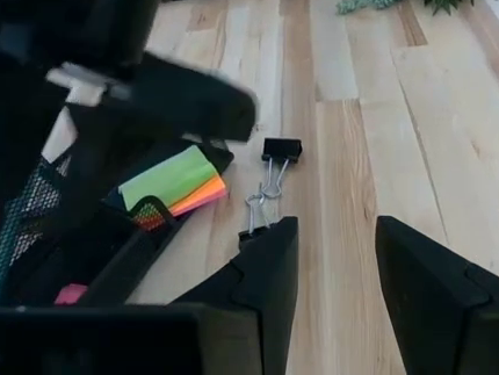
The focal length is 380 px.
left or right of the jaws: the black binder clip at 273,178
Left.
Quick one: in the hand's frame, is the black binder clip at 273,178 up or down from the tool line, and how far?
6.2cm down.
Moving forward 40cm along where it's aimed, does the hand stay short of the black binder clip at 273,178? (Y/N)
N.
